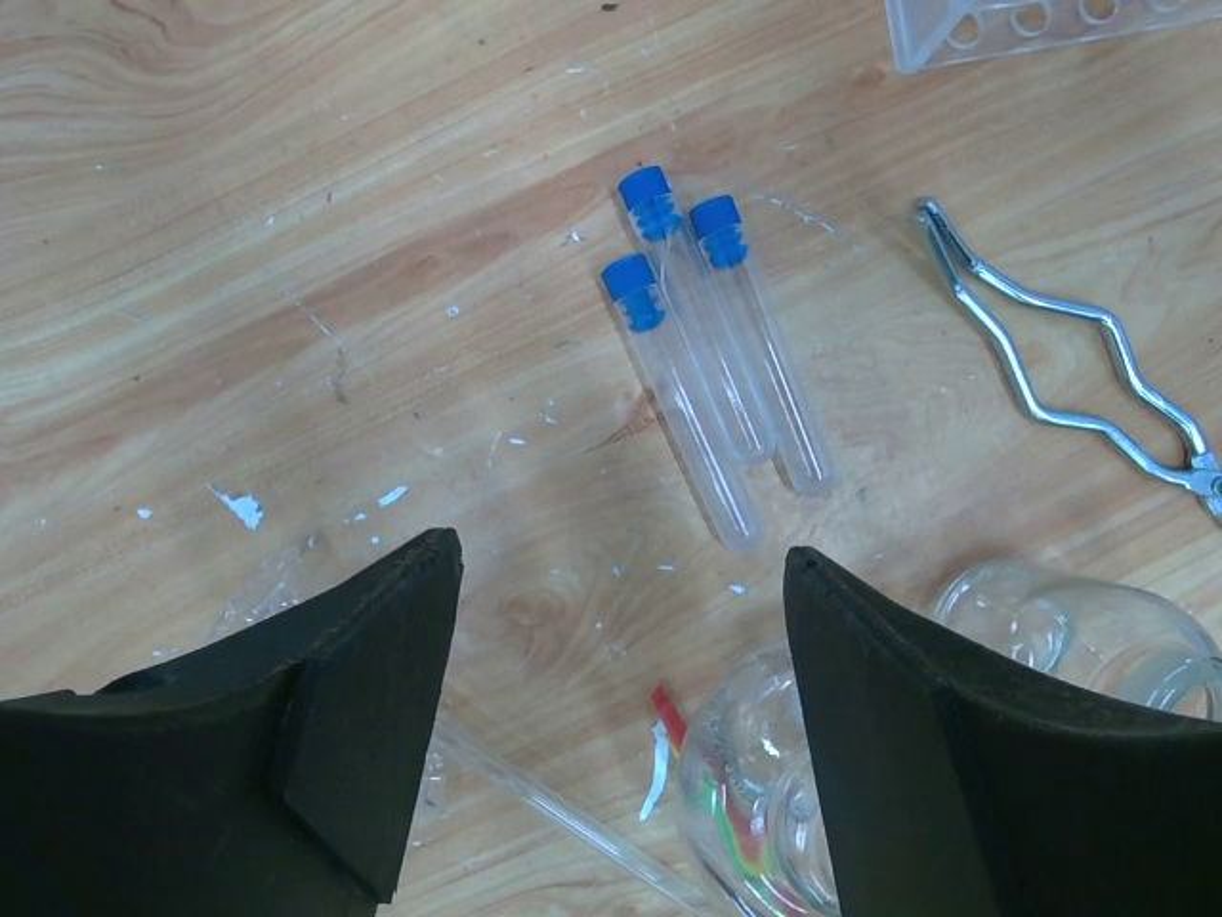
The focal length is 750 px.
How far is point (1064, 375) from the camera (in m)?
0.209
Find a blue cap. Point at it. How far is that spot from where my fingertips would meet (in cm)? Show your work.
Where the fingertips would meet: at (618, 558), depth: about 14.9 cm
Blue cap: at (631, 281), depth: about 19.8 cm
Ahead = object depth - fingertip depth = 19.8 - 14.9 = 4.9 cm
Right of the fingertips: about 0.3 cm
Down from the fingertips: about -6.7 cm
Straight-line distance = sqrt(ahead^2 + right^2 + down^2) = sqrt(4.9^2 + 0.3^2 + (-6.7)^2) = 8.3 cm
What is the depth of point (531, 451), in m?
0.209
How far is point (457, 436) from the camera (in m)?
0.209
